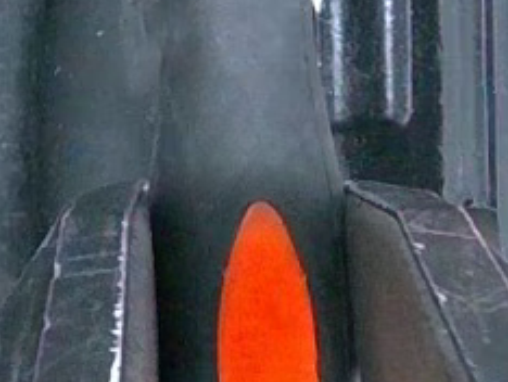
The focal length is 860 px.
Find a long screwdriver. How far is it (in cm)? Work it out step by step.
Location: (250, 185)
Endpoints: (163, 74), (317, 69)
Size in pixels = sqrt((317 - 163)^2 + (74 - 69)^2) = 154 px
Real size: about 1.6 cm
Depth = focal length * real size / size in pixels = 860 * 1.6 / 154 = 8.9 cm
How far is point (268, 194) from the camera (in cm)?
8.8
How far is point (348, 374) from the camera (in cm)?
9.2
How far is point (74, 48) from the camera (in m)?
0.103
